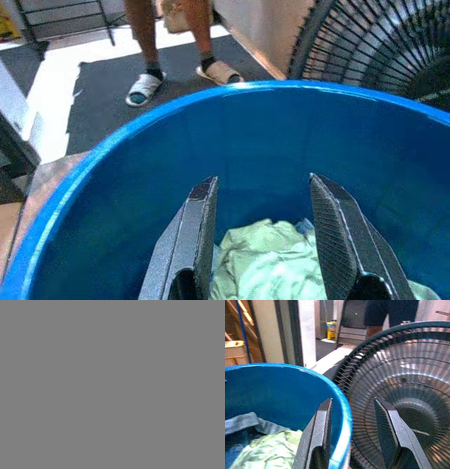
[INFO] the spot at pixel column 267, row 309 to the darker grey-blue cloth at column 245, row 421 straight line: 0.914 metres
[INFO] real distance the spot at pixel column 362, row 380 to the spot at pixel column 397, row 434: 0.220 metres
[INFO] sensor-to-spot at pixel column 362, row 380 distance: 0.290 metres
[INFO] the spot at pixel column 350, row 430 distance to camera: 0.175 metres
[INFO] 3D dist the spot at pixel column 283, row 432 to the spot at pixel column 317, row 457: 0.303 metres
